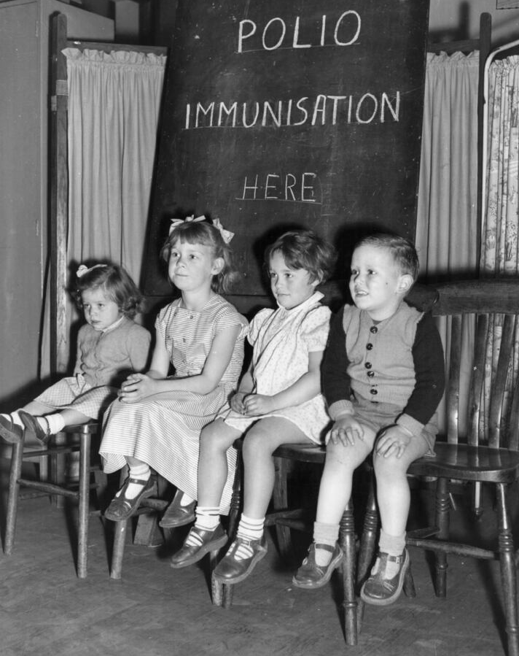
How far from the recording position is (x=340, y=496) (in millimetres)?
2282

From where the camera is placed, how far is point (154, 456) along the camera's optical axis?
2.68 metres

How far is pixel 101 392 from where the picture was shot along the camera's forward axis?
10.4 ft

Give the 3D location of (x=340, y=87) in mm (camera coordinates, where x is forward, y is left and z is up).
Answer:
(3056, -300, 897)

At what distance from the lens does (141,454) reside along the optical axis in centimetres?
267

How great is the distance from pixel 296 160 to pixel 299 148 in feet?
0.16

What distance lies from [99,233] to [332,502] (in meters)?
1.95

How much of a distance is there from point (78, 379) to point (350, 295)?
4.00ft

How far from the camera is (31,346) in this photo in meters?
4.22

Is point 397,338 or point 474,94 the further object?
point 474,94

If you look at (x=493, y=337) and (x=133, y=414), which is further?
(x=493, y=337)

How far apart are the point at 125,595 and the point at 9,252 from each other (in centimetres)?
221

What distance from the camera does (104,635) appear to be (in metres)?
2.29

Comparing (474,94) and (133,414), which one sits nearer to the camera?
(133,414)

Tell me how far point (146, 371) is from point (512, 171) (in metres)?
1.70

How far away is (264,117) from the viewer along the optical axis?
125 inches

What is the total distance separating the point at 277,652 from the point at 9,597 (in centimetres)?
92

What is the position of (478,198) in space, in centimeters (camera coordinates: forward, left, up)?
(338, -90, 54)

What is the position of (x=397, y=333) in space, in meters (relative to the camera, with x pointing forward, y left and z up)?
(2.49, -0.42, -0.02)

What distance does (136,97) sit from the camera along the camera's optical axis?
3685 millimetres

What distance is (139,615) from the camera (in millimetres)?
2436
